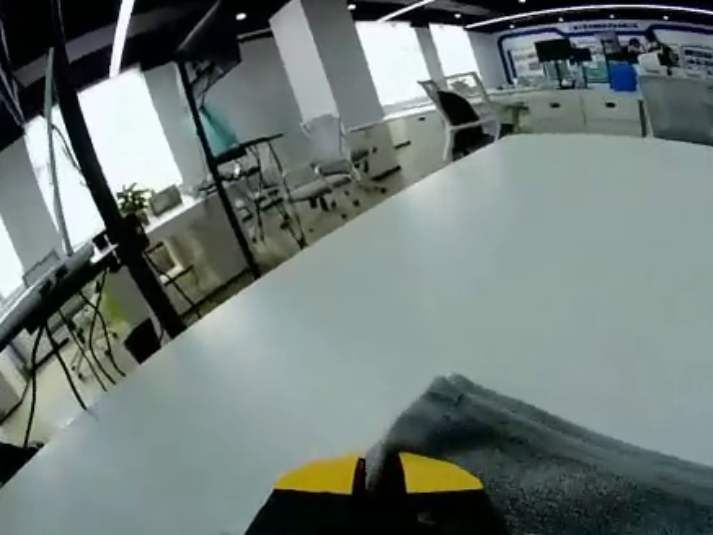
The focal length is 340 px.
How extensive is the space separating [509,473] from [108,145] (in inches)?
178.12

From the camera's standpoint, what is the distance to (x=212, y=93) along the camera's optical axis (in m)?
3.716

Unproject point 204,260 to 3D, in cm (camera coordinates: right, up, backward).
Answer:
(-122.4, 8.0, -259.7)

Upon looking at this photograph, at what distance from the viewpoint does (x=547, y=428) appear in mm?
110

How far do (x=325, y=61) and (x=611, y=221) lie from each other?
4.043 metres

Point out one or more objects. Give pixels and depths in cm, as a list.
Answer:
- towel (614, 517): 6.6 cm

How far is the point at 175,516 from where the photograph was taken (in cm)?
12.5

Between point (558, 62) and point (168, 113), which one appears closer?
point (168, 113)

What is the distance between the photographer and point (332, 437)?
0.153 metres

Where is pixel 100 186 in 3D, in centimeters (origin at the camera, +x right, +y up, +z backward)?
(-38.5, 13.2, -40.4)

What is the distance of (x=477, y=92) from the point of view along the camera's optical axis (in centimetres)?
217.6

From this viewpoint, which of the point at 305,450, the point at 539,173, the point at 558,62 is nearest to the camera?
the point at 305,450

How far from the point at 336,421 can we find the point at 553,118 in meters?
2.529

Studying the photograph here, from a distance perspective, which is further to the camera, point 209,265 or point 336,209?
point 336,209

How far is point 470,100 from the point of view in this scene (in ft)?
7.064

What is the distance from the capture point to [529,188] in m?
0.375

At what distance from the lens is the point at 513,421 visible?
0.117m

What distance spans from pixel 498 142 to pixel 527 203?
0.412 metres
